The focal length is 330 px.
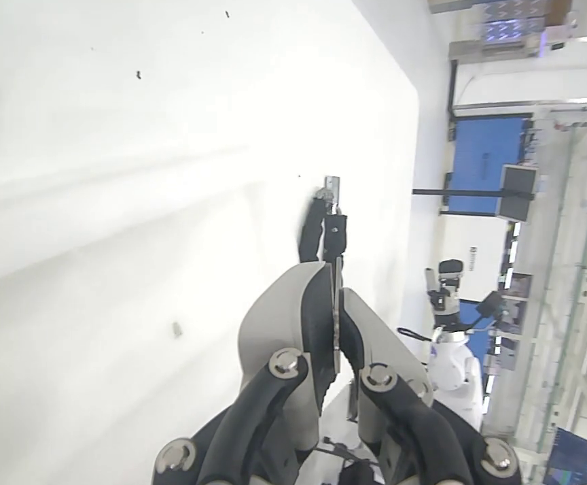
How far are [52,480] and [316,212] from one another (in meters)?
0.328

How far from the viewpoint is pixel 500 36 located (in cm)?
350.7

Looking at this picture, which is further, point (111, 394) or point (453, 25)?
point (453, 25)

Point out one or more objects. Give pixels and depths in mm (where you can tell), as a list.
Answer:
- lock (336, 235): 437 mm
- key (337, 310)

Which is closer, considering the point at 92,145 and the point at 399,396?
the point at 399,396

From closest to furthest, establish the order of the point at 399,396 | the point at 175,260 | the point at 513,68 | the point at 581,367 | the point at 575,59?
the point at 399,396 < the point at 175,260 < the point at 575,59 < the point at 513,68 < the point at 581,367

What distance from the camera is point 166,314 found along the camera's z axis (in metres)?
0.243

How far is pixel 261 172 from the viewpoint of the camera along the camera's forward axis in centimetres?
33.4

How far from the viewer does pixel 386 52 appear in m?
0.588

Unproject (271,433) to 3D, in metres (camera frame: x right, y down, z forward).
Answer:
(-0.006, 0.048, 0.077)

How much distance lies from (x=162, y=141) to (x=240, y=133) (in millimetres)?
81

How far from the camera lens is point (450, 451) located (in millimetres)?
60

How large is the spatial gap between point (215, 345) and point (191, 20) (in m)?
0.251

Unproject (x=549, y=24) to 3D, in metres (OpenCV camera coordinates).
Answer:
(2.681, -2.340, 3.261)

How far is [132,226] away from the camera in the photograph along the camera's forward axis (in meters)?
0.223

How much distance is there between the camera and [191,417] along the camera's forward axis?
27.3 centimetres

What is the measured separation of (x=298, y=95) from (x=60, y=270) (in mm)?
290

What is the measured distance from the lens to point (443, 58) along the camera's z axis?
12.020ft
